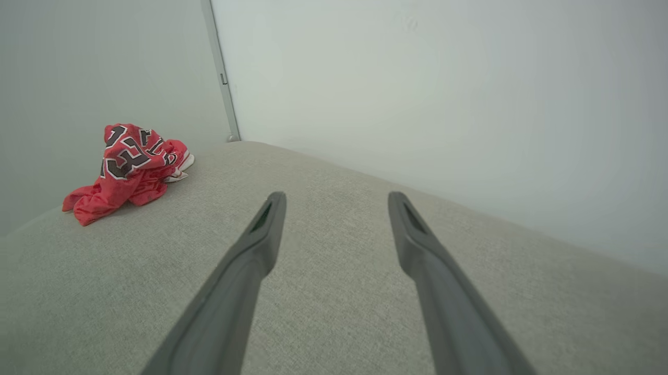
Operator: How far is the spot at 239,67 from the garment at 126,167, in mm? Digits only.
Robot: 610
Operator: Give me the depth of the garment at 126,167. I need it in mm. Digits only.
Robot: 350
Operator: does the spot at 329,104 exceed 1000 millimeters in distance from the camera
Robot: No
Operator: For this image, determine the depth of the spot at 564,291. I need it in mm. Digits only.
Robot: 251
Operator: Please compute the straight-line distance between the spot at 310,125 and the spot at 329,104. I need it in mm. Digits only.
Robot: 95
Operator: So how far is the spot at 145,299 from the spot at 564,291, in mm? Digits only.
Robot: 428
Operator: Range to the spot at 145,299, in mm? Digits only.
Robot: 249
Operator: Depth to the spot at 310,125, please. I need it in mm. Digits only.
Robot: 743
